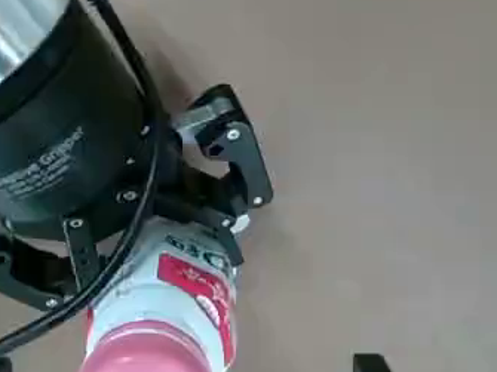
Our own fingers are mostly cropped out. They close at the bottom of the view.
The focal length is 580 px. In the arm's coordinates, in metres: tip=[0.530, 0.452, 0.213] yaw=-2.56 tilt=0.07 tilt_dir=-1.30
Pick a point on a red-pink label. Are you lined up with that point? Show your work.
Red-pink label: at (206, 288)
Where the gripper would land: (193, 311)
Offset right in the picture ~ 0.006 m
Offset up in the picture ~ 0.001 m
Picture right, in the arm's axes = (cos(yaw), sin(yaw)) = (cos(-2.56), sin(-2.56)) = (-0.836, -0.549)
Picture up, in the arm's axes = (-sin(yaw), cos(yaw)) = (0.549, -0.836)
Move = offset right * picture right + offset up * picture up = 0.006 * (-0.836, -0.549) + 0.001 * (0.549, -0.836) = (-0.004, -0.004) m
Goal = tip + move = (0.530, 0.452) + (-0.004, -0.004) = (0.526, 0.448) m
Length of the move = sqrt((-0.004)**2 + (-0.004)**2) = 0.006 m
Lined up (within 0.02 m)? 0.006 < 0.02, so yes
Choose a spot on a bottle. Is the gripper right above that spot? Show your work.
Bottle: at (160, 340)
Where the gripper would land: (193, 311)
Offset right in the picture ~ -0.008 m
Offset up in the picture ~ -0.002 m
Picture right, in the arm's axes = (cos(yaw), sin(yaw)) = (cos(-2.56), sin(-2.56)) = (-0.836, -0.549)
Picture up, in the arm's axes = (-sin(yaw), cos(yaw)) = (0.549, -0.836)
Move = offset right * picture right + offset up * picture up = -0.008 * (-0.836, -0.549) + (-0.002) * (0.549, -0.836) = (0.006, 0.006) m
Goal = tip + move = (0.530, 0.452) + (0.006, 0.006) = (0.536, 0.458) m
Length of the move = sqrt(0.006**2 + 0.006**2) = 0.008 m
Lined up (within 0.02 m)? 0.008 < 0.02, so yes
